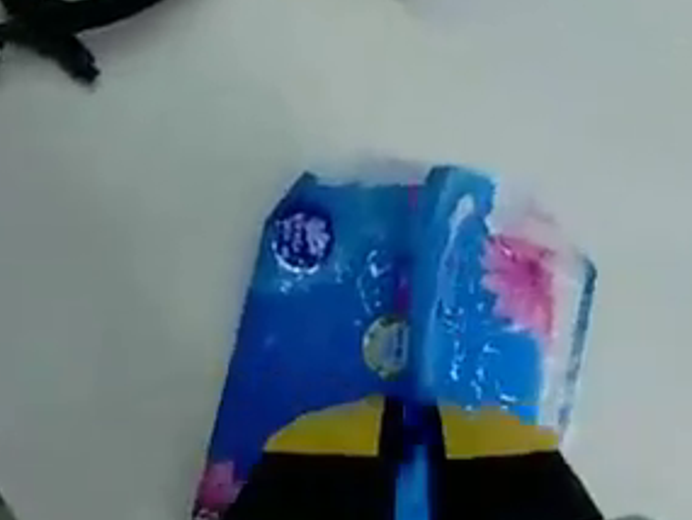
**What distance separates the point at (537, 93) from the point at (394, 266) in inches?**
Somewhere around 3.8 inches.

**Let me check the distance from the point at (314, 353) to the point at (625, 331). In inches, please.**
Close to 4.2 inches.

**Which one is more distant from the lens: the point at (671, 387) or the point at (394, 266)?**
It's the point at (671, 387).

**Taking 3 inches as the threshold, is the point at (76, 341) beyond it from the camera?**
Yes

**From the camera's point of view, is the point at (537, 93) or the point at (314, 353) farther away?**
My answer is the point at (537, 93).

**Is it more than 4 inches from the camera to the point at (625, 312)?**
Yes

